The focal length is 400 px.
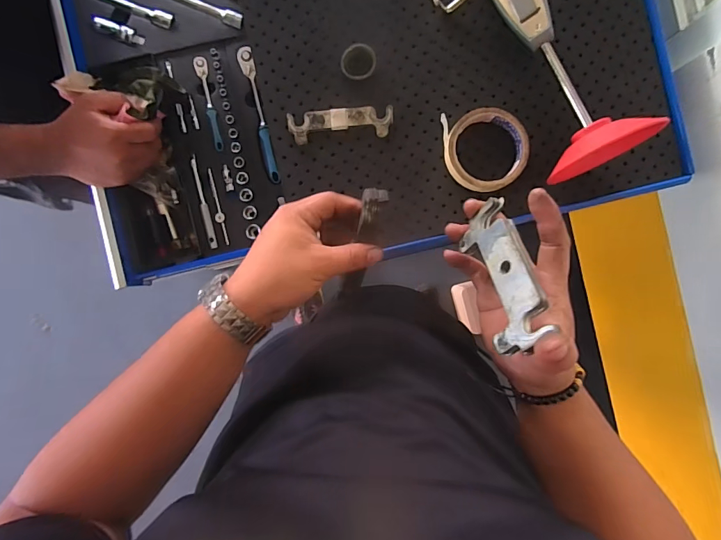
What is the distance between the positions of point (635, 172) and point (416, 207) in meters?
0.261

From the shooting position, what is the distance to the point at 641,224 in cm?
63.0

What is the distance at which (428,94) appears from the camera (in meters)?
0.468

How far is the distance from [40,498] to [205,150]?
41.8 cm

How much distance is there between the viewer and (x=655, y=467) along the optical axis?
70.3cm

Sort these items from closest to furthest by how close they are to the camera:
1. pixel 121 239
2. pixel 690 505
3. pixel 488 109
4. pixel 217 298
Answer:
pixel 217 298
pixel 488 109
pixel 121 239
pixel 690 505

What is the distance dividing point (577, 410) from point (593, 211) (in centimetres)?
53.9

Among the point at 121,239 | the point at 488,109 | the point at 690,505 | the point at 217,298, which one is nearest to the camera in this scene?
the point at 217,298

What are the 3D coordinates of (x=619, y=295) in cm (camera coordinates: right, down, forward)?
(46.5, 4.6, 71.7)

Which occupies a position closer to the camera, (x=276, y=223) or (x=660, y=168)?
(x=276, y=223)

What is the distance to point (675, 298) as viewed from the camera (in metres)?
0.601

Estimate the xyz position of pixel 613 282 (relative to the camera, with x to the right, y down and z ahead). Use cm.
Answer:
(46.1, 2.3, 72.8)

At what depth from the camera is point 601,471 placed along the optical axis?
316 millimetres

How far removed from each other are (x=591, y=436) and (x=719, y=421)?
15.62 inches

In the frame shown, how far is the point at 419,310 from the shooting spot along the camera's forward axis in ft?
1.817

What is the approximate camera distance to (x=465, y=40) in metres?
0.468

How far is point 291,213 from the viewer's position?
0.327 metres

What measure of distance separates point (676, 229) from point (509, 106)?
317 millimetres

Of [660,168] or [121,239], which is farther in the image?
[121,239]

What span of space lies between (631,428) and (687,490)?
127 mm

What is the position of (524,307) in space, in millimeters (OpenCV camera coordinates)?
(115, 26, 281)

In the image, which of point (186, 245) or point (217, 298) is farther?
point (186, 245)

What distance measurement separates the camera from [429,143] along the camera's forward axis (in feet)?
1.531
